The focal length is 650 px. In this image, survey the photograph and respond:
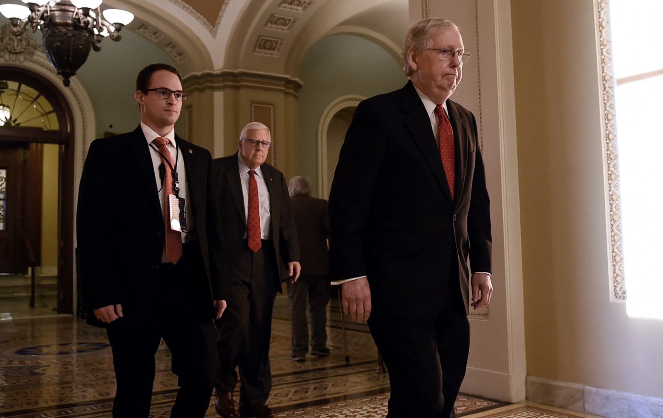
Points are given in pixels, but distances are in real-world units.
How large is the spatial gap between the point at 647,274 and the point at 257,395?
80.6 inches

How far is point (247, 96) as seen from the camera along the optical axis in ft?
29.6

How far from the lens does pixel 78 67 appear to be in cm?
572

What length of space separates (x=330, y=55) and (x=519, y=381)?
7972 mm

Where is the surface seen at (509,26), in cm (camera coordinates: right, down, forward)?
(105, -107, 383)

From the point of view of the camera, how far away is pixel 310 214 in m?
5.55

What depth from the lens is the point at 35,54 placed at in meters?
9.33

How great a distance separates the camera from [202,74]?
29.7ft

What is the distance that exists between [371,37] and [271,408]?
8019 mm

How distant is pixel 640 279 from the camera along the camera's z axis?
3.18m

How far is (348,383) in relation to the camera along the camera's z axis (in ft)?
14.2

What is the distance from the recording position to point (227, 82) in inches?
354

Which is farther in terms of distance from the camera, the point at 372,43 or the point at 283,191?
the point at 372,43

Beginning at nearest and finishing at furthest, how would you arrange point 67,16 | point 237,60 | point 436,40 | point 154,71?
1. point 436,40
2. point 154,71
3. point 67,16
4. point 237,60

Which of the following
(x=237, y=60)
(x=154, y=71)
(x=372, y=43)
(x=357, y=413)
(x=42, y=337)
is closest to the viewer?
(x=154, y=71)

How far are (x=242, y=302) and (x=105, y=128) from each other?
7.15m

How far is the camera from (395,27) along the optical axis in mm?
10258

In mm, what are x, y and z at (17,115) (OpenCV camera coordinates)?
(-4539, -1343, 9430)

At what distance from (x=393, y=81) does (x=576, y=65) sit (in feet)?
25.3

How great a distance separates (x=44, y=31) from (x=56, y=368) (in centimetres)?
283

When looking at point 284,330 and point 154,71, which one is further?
point 284,330

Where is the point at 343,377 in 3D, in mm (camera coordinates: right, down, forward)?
(81, 1168, 4523)

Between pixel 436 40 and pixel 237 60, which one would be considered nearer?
pixel 436 40
